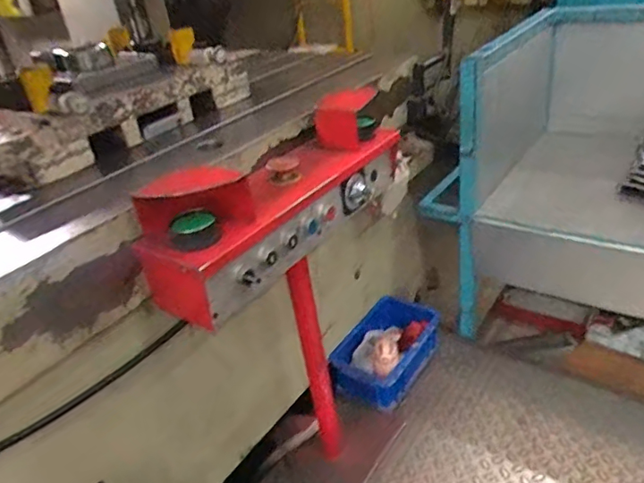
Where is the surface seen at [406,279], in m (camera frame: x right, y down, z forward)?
(0.285, 0.128, 1.764)

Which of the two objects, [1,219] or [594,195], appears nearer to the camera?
[1,219]

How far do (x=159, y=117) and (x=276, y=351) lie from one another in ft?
1.865

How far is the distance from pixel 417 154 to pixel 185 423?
3.090 feet

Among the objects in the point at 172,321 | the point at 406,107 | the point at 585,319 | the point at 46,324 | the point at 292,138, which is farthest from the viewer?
the point at 585,319

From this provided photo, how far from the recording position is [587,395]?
137.2 cm

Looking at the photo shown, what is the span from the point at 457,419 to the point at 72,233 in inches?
40.50

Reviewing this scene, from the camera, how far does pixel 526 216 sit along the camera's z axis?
143.4cm

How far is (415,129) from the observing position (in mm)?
1472

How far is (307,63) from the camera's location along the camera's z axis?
4.688 feet

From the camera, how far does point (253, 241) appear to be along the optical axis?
80.2 centimetres

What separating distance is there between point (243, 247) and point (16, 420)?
397mm

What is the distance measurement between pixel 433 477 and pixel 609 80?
1321 mm

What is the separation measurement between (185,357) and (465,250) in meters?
0.814

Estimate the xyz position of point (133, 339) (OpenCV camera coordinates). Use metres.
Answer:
(-0.310, 0.161, 0.862)

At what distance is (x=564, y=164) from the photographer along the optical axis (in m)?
1.555

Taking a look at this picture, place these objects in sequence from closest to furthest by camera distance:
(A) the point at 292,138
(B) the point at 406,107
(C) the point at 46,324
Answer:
(C) the point at 46,324
(A) the point at 292,138
(B) the point at 406,107

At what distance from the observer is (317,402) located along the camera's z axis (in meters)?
1.236

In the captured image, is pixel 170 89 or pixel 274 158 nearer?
pixel 274 158

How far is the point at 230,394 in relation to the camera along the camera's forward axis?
1138 millimetres

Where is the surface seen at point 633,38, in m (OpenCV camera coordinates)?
(0.938, -0.613, 1.575)

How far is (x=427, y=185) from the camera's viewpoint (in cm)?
157.0

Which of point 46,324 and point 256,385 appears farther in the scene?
point 256,385
